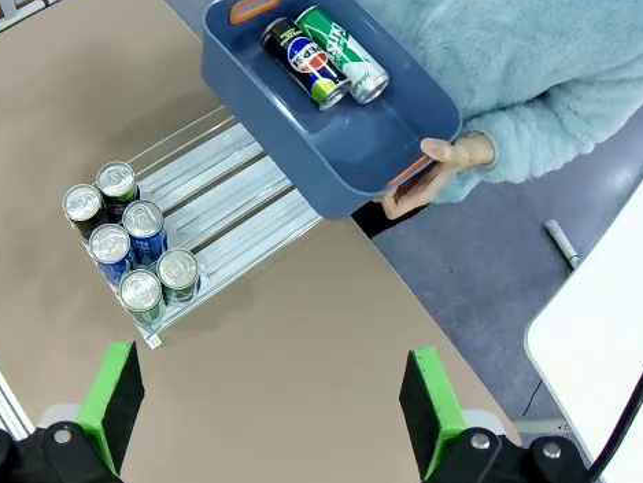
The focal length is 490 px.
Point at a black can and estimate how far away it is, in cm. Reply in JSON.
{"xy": [296, 52], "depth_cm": 56.5}
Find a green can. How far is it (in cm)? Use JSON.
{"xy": [369, 80], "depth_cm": 56.1}
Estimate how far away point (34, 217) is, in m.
0.730
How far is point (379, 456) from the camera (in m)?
0.678
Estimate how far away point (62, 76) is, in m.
0.824
